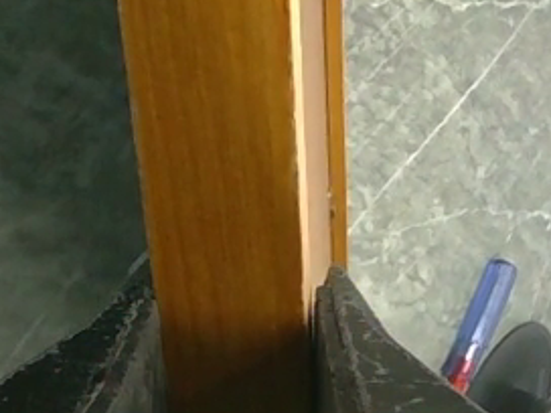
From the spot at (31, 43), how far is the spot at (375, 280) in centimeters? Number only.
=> 29.2
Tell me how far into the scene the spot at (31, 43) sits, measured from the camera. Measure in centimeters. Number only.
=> 32.7
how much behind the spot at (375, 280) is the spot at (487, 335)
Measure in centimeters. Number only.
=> 10.7
